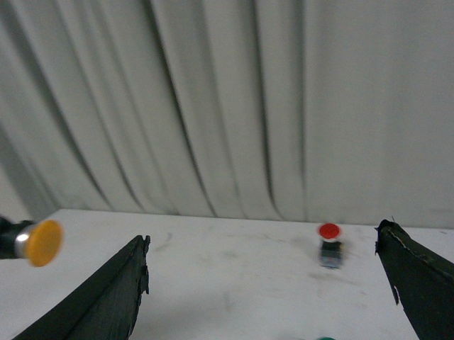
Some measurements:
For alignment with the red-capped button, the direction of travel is right.
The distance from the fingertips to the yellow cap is 18.6 cm.
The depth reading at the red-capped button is 48.4 cm.
